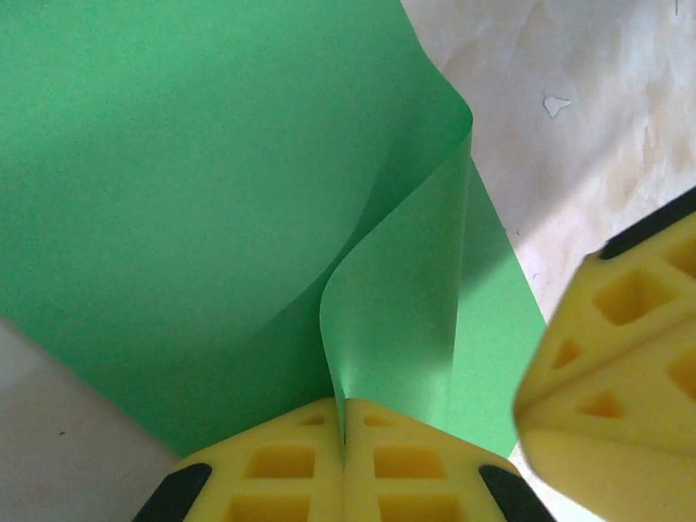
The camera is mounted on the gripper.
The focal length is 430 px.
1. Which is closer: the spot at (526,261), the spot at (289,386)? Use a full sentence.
Of the spot at (526,261) and the spot at (289,386), the camera is closer to the spot at (289,386).
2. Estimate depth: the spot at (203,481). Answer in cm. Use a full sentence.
The depth of the spot at (203,481) is 6.1cm.
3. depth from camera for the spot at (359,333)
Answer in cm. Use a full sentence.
The spot at (359,333) lies at roughly 9.5cm from the camera.
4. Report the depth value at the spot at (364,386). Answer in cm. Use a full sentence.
The depth at the spot at (364,386) is 9.7cm.
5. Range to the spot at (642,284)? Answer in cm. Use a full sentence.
In this image, the depth of the spot at (642,284) is roughly 7.5cm.
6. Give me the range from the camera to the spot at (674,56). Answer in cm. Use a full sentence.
In camera coordinates, the spot at (674,56) has a depth of 19.2cm.
